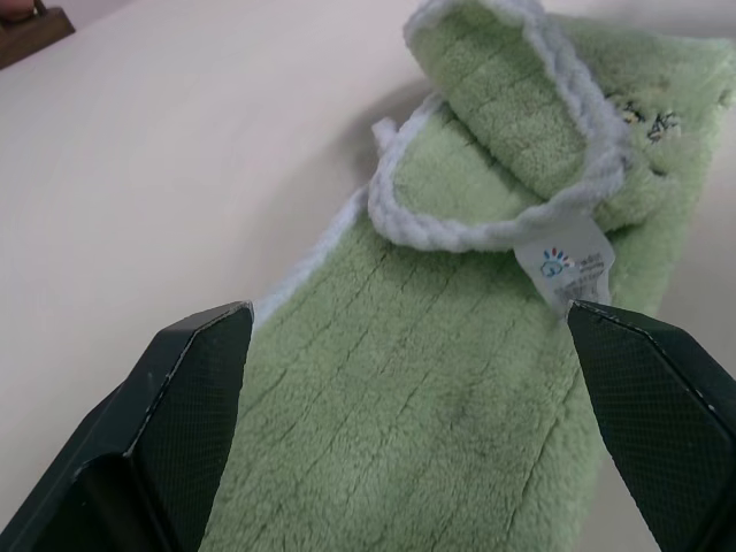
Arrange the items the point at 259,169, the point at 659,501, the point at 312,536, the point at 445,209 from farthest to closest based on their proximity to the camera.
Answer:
the point at 259,169
the point at 445,209
the point at 312,536
the point at 659,501

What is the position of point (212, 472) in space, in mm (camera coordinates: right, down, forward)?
(-26, 33, 76)

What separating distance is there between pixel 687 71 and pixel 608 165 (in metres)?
0.063

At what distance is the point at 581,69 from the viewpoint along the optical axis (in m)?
0.153

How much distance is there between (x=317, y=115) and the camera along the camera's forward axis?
0.236 meters

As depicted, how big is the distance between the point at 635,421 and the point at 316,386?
8.2 cm

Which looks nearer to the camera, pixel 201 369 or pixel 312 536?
pixel 201 369

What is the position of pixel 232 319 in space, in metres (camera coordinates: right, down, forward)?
(-0.027, 0.008, 0.091)

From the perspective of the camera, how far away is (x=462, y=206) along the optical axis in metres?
0.158

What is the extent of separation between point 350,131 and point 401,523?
6.86 inches

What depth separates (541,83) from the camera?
158mm

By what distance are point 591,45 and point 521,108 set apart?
0.040 meters

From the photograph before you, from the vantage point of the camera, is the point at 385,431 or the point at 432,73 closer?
the point at 385,431

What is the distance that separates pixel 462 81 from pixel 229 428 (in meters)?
0.148

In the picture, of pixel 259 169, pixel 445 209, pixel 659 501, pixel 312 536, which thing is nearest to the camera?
pixel 659 501

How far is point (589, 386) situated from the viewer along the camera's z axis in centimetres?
9.3

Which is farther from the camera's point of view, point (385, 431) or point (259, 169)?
point (259, 169)

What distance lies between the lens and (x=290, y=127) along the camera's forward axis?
234mm

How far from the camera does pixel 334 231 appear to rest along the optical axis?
16.6 cm

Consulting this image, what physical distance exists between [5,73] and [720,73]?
471 millimetres

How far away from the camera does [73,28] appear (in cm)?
39.0

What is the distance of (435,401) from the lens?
125 millimetres

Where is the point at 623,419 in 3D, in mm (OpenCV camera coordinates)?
(45, 25, 79)
